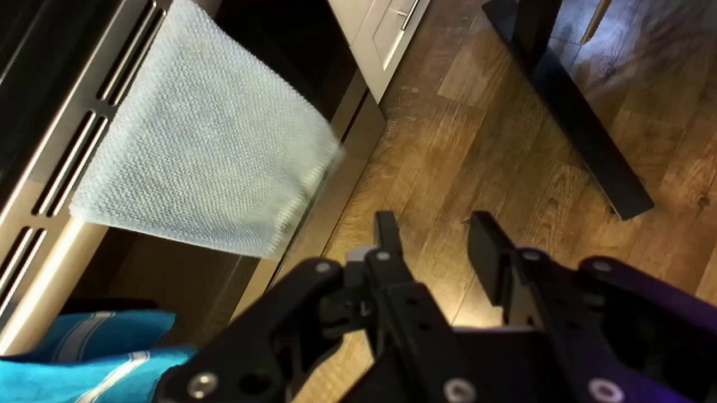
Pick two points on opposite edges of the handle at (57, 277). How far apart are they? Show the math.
Real size ~ 13.1 cm
Opposite edges: (11, 354), (90, 223)
Size in the image = sqrt((90 - 11)**2 + (354 - 223)**2) = 153 px
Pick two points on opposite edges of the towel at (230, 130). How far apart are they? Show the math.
Real size ~ 24.9 cm
Opposite edges: (174, 240), (265, 64)
Size in the image = sqrt((265 - 174)**2 + (240 - 64)**2) = 198 px
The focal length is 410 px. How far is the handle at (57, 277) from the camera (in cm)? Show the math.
Depth = focal length * real size / size in the image = 410 * 13.1 / 153 = 35.1 cm
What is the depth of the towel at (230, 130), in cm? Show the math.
Depth = focal length * real size / size in the image = 410 * 24.9 / 198 = 51.6 cm
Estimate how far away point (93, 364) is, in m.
0.431
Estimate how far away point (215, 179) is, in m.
0.514
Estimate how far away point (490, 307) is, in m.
1.054
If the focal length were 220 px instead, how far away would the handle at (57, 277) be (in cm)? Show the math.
Depth = focal length * real size / size in the image = 220 * 13.1 / 153 = 18.8 cm
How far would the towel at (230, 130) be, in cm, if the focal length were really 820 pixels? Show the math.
Depth = focal length * real size / size in the image = 820 * 24.9 / 198 = 103.1 cm
